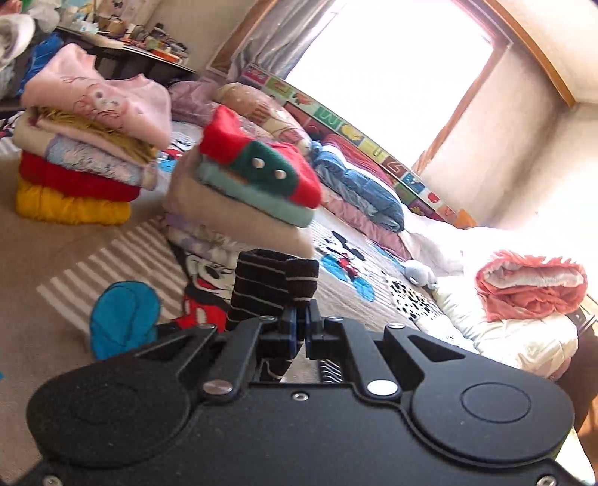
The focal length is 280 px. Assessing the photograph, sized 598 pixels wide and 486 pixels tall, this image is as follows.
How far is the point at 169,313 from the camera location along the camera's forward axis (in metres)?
0.301

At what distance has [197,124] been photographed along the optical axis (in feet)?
3.766

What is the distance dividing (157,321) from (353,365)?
0.281 meters

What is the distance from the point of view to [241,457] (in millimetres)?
40

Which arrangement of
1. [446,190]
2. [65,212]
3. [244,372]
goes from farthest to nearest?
[446,190] → [65,212] → [244,372]

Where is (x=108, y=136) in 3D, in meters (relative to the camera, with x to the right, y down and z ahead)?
(-0.226, -0.123, 0.254)

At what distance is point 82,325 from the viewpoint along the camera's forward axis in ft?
0.677

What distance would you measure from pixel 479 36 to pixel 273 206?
214.6cm

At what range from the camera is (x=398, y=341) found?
0.260ft

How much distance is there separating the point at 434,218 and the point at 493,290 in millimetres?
985

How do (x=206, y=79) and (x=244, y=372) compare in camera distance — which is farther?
(x=206, y=79)

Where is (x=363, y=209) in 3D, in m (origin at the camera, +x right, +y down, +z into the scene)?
(0.304, -0.154, 1.308)

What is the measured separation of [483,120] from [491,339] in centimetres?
152.9

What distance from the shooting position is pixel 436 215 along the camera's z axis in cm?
174.3

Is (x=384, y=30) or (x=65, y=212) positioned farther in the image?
(x=384, y=30)

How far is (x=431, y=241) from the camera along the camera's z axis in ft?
4.259

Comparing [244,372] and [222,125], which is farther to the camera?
[222,125]

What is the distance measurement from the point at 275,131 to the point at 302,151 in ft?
0.534

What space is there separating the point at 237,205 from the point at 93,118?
0.756 feet

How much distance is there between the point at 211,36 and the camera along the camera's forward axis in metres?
1.408

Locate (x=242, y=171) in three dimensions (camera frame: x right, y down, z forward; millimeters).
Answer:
(-74, -90, 346)

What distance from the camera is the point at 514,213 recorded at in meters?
1.557

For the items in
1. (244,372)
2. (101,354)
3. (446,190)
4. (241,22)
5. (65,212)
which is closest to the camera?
(244,372)
